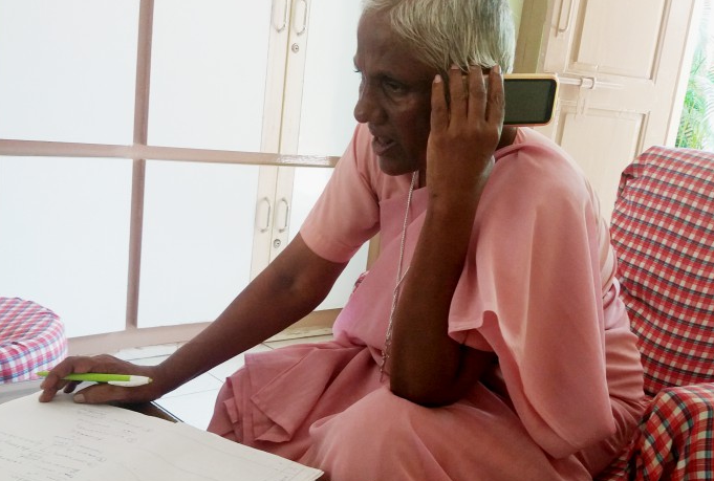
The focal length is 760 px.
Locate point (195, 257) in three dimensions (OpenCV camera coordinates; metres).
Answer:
(-0.54, 0.06, 2.58)

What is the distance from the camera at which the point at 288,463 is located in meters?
0.75

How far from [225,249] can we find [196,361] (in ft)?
5.20

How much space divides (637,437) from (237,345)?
0.58 metres

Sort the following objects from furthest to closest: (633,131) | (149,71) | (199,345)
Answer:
(633,131) > (149,71) > (199,345)

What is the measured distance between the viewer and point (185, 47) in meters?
2.39

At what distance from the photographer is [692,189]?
1359mm

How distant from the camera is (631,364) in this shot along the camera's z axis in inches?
42.0

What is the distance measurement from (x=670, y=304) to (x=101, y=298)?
1764mm

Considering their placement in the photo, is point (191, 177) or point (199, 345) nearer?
point (199, 345)

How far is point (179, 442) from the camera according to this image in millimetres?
786

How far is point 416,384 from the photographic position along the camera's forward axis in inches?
35.0

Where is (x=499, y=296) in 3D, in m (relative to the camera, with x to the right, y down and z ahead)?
(0.16, 0.06, 0.85)

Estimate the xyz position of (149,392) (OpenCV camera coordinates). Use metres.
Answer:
(-0.26, 0.19, 0.94)

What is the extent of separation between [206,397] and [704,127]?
13.9 feet

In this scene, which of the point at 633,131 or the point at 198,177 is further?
the point at 633,131

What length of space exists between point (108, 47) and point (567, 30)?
1505mm

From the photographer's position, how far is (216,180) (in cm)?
256

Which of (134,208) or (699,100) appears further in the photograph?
(699,100)

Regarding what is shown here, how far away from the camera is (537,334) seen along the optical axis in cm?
86

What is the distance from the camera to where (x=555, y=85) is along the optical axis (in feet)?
2.98

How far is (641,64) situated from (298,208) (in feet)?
4.63

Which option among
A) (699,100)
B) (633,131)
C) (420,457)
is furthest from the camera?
(699,100)
